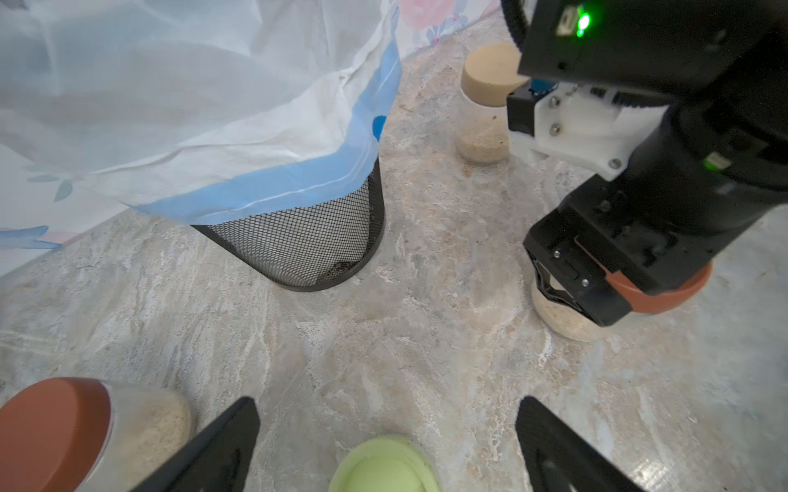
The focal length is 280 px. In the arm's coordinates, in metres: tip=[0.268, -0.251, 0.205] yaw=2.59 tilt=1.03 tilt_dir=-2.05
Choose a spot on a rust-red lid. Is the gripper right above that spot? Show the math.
Rust-red lid: at (64, 426)
Going straight down, the gripper lands at: (415, 422)
Gap right in the image: about -0.239 m
Gap up in the image: about -0.003 m
Image right, in the arm's axes = (cos(yaw), sin(yaw)) = (cos(2.59), sin(2.59)) = (-0.852, 0.524)
Image up, in the arm's axes = (-sin(yaw), cos(yaw)) = (-0.524, -0.852)
Move = gap right * image right + gap up * image up = -0.239 * (-0.852, 0.524) + (-0.003) * (-0.524, -0.852) = (0.205, -0.123) m
Goal = tip + move = (0.268, -0.251) + (0.205, -0.123) = (0.473, -0.374) m
Distance to move = sqrt(0.205^2 + (-0.123)^2) = 0.239 m
Lined up (within 0.02 m)? 0.239 >= 0.02, so no
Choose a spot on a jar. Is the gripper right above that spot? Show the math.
Jar: at (491, 79)
Going straight down, the gripper lands at: (415, 422)
Gap right in the image: about 0.106 m
Gap up in the image: about 0.303 m
Image right, in the arm's axes = (cos(yaw), sin(yaw)) = (cos(2.59), sin(2.59)) = (-0.852, 0.524)
Image up, in the arm's axes = (-sin(yaw), cos(yaw)) = (-0.524, -0.852)
Move = gap right * image right + gap up * image up = 0.106 * (-0.852, 0.524) + 0.303 * (-0.524, -0.852) = (-0.249, -0.203) m
Goal = tip + move = (0.268, -0.251) + (-0.249, -0.203) = (0.019, -0.454) m
Distance to move = sqrt((-0.249)^2 + (-0.203)^2) = 0.321 m
Lined up (within 0.02 m)? 0.321 >= 0.02, so no
